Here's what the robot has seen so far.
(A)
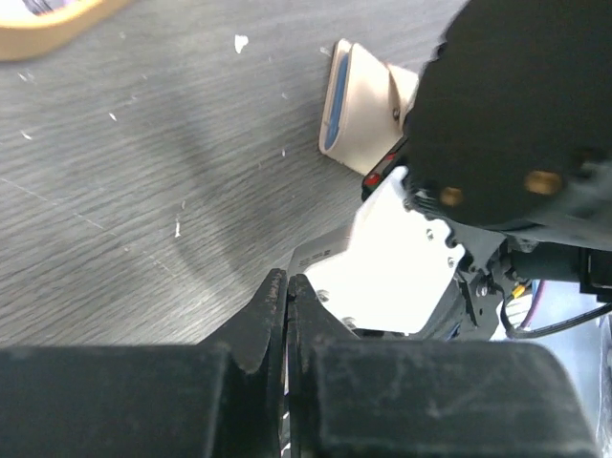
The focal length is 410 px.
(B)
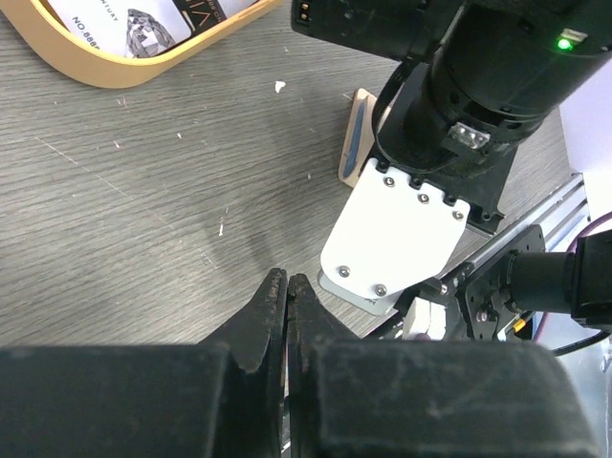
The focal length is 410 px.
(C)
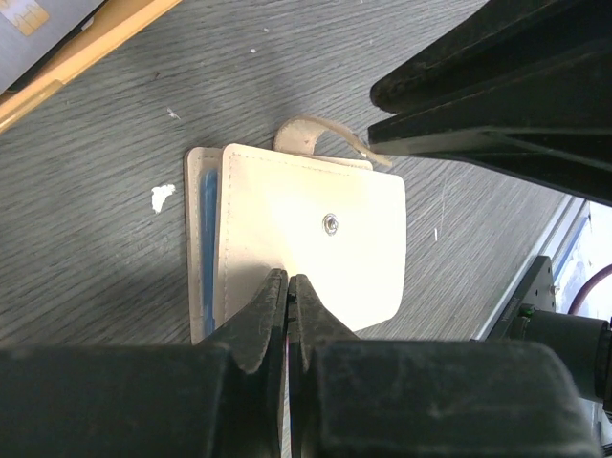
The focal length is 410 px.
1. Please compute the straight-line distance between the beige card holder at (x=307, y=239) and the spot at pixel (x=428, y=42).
16.2 cm
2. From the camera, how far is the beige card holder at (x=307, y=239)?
16.1 cm
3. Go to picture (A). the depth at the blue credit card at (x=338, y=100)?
25.4 cm
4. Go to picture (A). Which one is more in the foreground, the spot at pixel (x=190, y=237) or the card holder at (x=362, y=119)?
the spot at pixel (x=190, y=237)
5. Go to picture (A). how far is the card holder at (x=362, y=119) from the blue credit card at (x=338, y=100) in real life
1.9 cm
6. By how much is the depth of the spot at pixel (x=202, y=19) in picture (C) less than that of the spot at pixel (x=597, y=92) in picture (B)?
44.3 cm
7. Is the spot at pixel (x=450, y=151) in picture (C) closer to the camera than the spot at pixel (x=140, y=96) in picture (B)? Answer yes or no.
yes
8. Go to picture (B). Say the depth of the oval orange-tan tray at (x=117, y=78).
18.4 cm
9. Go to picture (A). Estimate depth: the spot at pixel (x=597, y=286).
34.5 cm
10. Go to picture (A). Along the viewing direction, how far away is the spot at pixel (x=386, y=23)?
30.2 cm
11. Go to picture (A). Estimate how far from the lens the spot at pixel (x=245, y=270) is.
22.1 cm
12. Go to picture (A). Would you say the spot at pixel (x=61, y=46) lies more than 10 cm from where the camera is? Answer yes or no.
yes
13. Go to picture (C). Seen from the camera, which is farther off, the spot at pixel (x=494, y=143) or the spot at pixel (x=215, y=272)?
the spot at pixel (x=215, y=272)
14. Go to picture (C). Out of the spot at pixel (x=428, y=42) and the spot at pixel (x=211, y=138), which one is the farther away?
the spot at pixel (x=428, y=42)
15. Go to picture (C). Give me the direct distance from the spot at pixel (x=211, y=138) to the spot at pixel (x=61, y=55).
5.4 cm
